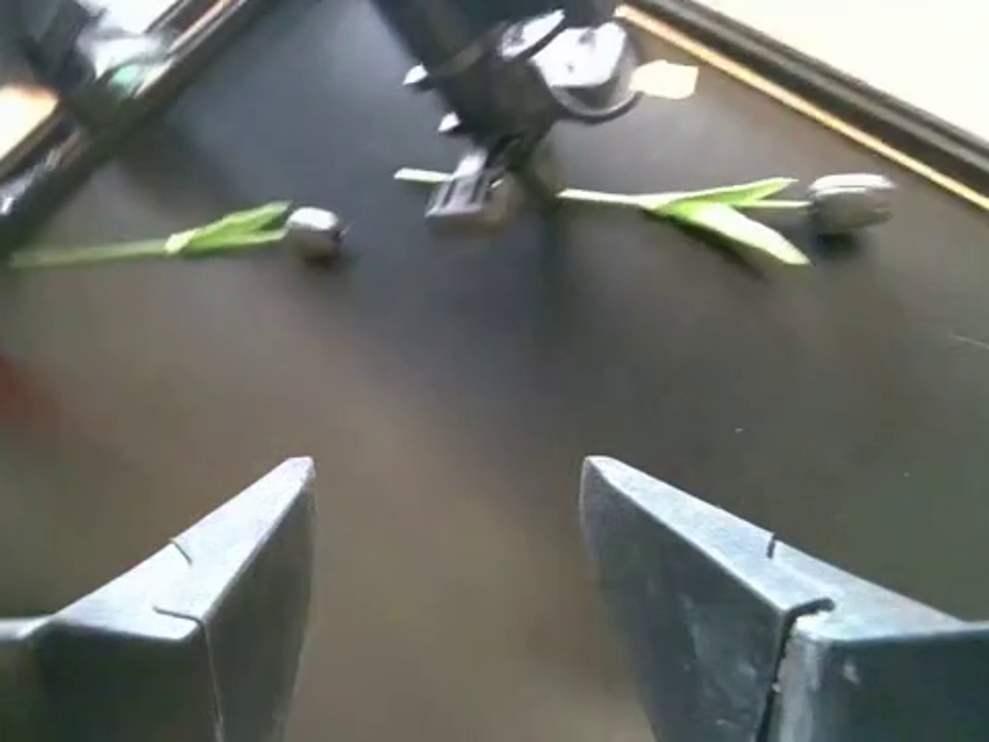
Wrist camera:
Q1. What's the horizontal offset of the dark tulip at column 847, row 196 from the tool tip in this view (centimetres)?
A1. Right: 27.2 centimetres

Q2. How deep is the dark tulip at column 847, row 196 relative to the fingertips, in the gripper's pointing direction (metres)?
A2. 0.338 metres

